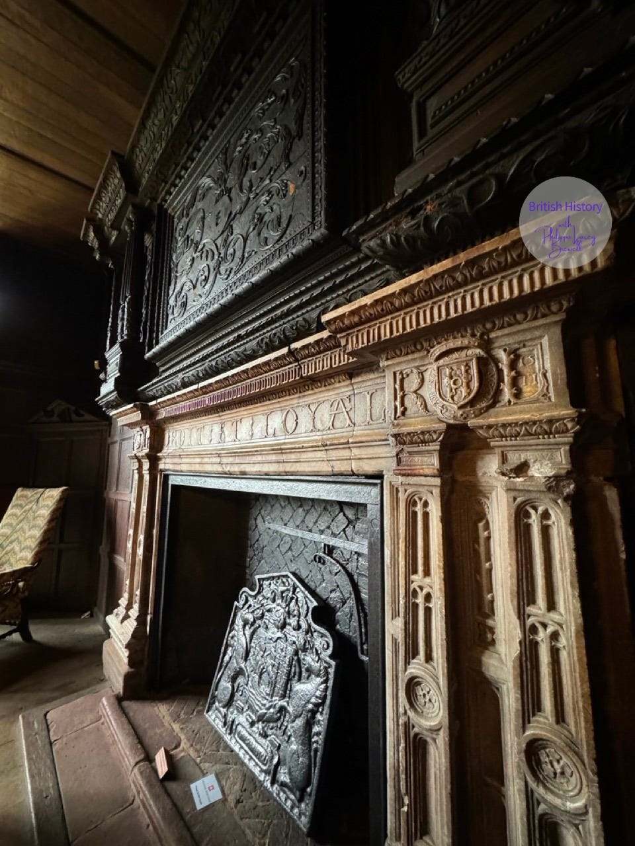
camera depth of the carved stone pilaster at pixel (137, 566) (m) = 2.41
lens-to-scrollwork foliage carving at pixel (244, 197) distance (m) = 1.82
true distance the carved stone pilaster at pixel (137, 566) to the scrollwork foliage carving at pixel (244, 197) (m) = 2.07
